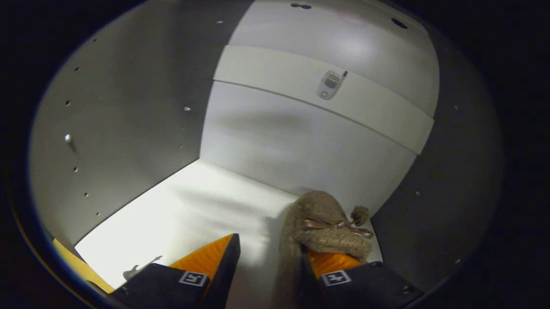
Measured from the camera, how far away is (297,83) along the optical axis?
194mm

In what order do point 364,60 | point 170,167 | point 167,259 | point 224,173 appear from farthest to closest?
point 224,173
point 170,167
point 364,60
point 167,259

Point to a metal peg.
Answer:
(67, 139)

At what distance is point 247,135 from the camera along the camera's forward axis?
237 mm

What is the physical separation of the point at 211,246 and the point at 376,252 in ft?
0.714

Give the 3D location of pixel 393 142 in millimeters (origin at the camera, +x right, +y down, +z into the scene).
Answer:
(166, -23, 185)

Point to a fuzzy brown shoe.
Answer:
(320, 215)

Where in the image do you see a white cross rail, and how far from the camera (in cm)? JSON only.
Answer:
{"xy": [270, 80], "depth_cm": 20.0}

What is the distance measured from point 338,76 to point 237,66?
139mm

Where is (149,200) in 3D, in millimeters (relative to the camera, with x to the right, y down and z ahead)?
(-151, 60, 147)

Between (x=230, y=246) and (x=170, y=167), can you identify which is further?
(x=170, y=167)

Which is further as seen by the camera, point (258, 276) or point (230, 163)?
point (230, 163)

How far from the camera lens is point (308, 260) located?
88mm

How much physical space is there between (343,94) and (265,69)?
0.109m

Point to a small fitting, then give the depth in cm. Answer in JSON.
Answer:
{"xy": [330, 85], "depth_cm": 18.5}

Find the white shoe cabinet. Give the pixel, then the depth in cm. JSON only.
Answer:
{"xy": [295, 145], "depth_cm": 22.5}

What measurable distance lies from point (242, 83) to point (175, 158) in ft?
0.513

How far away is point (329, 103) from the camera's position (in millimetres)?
194

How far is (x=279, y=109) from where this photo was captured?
21.2 cm

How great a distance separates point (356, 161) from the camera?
0.211 m

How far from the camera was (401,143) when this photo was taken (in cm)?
18.1

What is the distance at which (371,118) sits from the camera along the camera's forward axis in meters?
0.185
